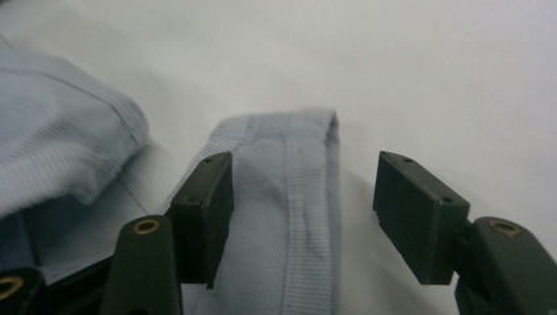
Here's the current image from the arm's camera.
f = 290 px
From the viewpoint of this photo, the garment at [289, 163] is 3.9 in away.
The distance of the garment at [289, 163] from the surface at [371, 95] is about 2.5 in.
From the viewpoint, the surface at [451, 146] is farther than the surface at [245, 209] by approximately 0.9 in.
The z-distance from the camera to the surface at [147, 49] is 6.7 in.
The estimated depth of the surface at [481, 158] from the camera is 4.6 in.
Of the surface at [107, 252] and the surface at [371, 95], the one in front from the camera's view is the surface at [107, 252].
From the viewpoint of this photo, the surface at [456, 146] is 4.7 in away.
